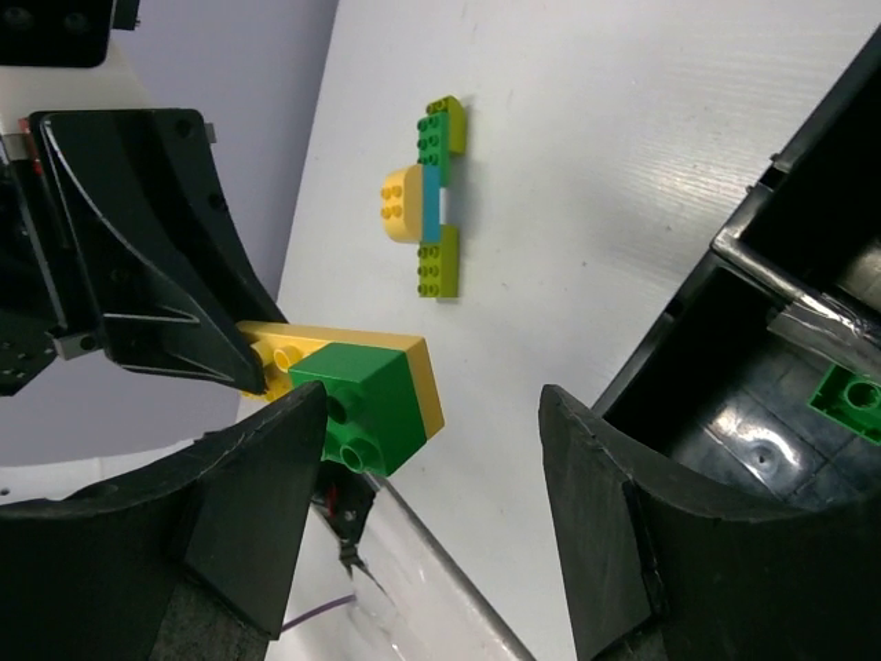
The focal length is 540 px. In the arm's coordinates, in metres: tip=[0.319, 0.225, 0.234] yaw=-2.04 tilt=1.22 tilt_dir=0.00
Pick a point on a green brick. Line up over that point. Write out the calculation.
Green brick: pixel (365, 406)
Where the gripper would land: (760, 394)
Offset right in the picture ~ -0.008 m
Offset up in the picture ~ -0.003 m
Picture right, in the arm's axes = (cos(yaw), sin(yaw)) = (cos(-2.04), sin(-2.04)) = (-0.452, -0.892)
Picture up, in the arm's axes = (-sin(yaw), cos(yaw)) = (0.892, -0.452)
Move = offset right * picture right + offset up * picture up = -0.008 * (-0.452, -0.892) + (-0.003) * (0.892, -0.452) = (0.001, 0.008) m
New position = tip + move = (0.319, 0.225) + (0.001, 0.008) = (0.320, 0.233) m
Distance to move = sqrt(0.001**2 + 0.008**2) = 0.008 m
Lined up before the move (within 0.02 m)? 0.008 < 0.02, so yes
